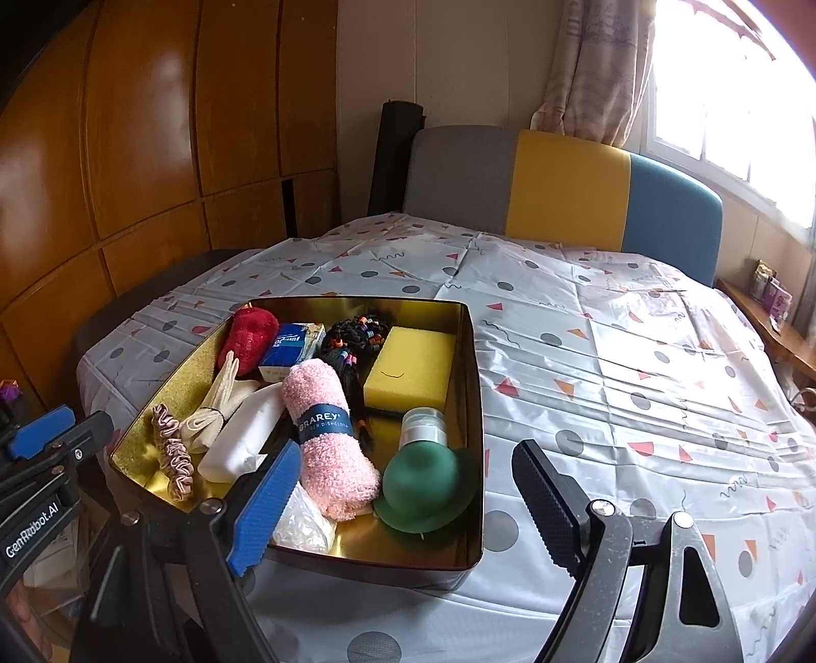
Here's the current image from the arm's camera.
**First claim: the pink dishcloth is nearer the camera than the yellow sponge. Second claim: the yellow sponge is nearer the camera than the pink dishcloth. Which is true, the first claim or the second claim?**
the first claim

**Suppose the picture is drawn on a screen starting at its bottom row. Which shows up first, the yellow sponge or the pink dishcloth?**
the pink dishcloth

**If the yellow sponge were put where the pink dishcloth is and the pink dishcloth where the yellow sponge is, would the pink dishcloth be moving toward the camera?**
no

